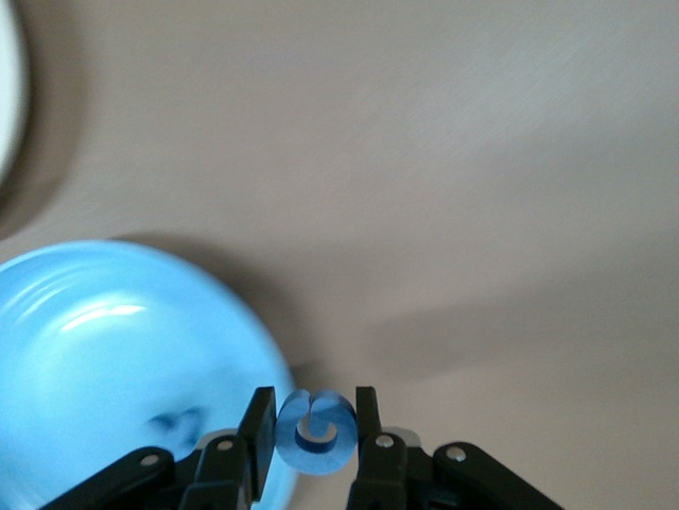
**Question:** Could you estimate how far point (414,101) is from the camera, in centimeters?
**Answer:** From the lens, point (414,101) is about 21 cm away.

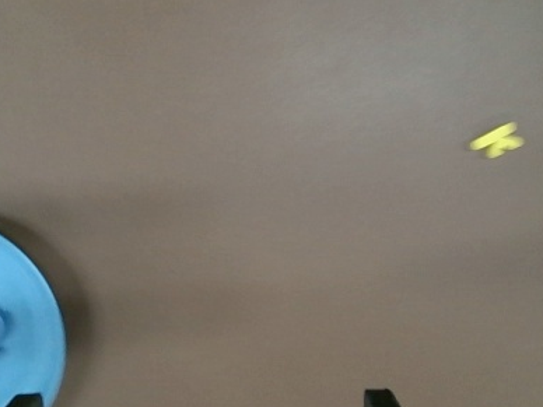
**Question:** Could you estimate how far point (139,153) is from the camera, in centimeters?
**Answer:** From the lens, point (139,153) is about 42 cm away.

